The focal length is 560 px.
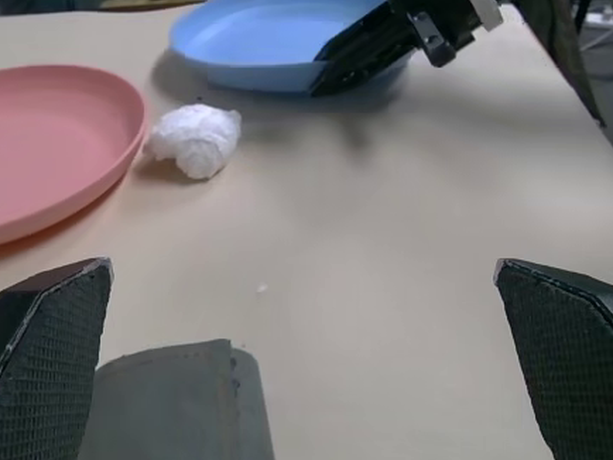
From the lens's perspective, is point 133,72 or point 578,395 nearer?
point 578,395

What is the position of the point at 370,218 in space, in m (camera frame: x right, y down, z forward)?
(0.031, -0.006, 0.284)

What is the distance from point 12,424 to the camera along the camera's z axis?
6.1cm

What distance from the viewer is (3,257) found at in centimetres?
26.6

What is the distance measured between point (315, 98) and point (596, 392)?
1.066 feet

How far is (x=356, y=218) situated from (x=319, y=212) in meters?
0.019

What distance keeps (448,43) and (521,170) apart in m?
0.081

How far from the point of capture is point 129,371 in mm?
179

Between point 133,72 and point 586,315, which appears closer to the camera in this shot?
point 586,315

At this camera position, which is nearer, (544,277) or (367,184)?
(544,277)

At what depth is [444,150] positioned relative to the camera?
0.328 meters

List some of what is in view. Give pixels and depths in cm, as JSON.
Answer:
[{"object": "grey case", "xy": [180, 453], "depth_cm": 15.6}]

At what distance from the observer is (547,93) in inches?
14.65

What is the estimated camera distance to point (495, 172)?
310 mm

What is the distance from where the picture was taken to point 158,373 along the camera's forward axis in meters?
0.177

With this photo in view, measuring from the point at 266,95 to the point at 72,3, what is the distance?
726 mm

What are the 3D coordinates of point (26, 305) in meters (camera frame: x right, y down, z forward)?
(-0.037, 0.010, 0.069)

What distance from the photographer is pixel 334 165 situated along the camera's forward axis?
0.320 m
